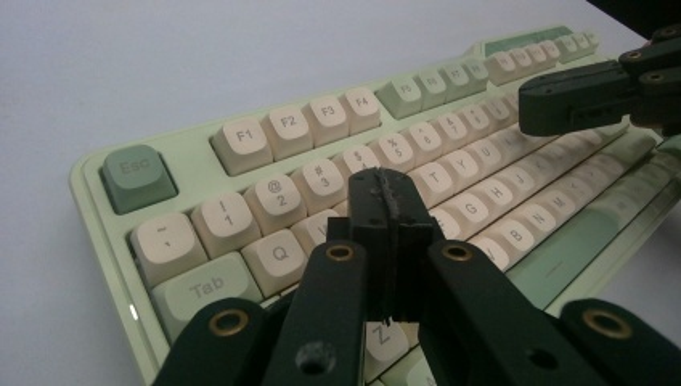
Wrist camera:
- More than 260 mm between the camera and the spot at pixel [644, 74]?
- No.
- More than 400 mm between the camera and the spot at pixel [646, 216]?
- No.
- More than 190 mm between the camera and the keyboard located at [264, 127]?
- No.
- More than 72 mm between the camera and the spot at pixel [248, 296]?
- Yes.
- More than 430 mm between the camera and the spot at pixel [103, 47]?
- No.
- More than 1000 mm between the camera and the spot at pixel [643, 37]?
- No.
